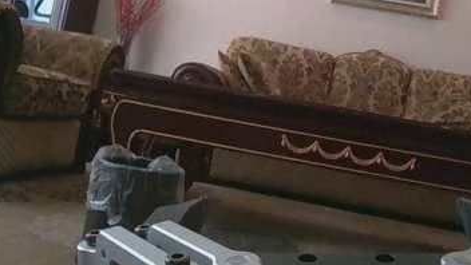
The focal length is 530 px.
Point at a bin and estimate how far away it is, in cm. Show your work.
Location: (131, 184)
Edges: (87, 188), (183, 188)
Apparent size = 183 - 87 = 96 px
Physical size ≈ 23.3 cm
Depth = focal length · physical size / apparent size = 530 · 23.3 / 96 = 128.6 cm
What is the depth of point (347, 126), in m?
1.772
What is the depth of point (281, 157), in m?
1.789
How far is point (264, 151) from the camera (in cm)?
179.5
